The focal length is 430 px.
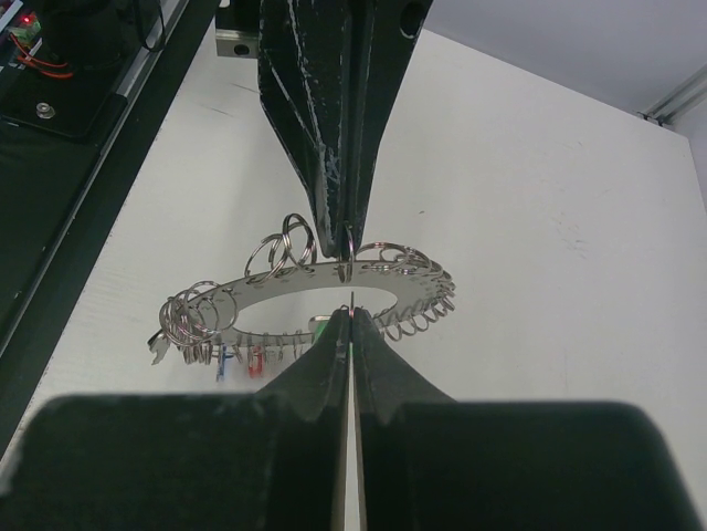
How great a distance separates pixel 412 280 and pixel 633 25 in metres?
0.660

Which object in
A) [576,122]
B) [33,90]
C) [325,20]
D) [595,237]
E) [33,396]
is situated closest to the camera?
[325,20]

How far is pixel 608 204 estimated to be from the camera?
55.1cm

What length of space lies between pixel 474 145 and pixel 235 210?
0.981 ft

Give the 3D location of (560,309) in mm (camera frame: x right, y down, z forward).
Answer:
(221, 41, 462)

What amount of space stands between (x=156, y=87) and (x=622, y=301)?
1.817 ft

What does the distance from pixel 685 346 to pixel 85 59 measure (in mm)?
696

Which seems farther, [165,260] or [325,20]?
[165,260]

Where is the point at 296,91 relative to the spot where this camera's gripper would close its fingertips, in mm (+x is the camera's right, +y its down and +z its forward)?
(-20, -85, 11)

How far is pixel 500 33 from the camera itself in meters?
0.655

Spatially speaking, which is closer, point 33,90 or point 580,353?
point 33,90

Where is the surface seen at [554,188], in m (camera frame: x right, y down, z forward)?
(0.247, -0.102, 0.531)

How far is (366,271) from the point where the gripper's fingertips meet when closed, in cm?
3.4

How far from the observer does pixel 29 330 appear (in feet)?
1.013

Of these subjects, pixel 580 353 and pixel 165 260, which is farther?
pixel 580 353

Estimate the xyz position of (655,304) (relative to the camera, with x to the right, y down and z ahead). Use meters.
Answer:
(0.358, 0.040, 0.508)

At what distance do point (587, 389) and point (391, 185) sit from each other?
0.949ft

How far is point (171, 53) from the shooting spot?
1.452ft

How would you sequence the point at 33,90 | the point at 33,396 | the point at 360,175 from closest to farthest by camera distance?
the point at 360,175 < the point at 33,396 < the point at 33,90

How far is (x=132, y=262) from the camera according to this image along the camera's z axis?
34.7cm

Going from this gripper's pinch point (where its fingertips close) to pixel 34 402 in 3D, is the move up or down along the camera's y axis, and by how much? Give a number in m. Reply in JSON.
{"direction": "down", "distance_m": 0.072}

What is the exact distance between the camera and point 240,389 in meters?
0.333

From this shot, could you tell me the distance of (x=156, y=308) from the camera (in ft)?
1.109

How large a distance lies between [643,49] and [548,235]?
0.380 metres

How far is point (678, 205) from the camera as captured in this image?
1.961ft

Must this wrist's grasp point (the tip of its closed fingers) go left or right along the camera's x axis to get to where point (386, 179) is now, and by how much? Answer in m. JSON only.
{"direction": "right", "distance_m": 0.035}

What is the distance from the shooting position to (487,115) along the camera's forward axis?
0.549m
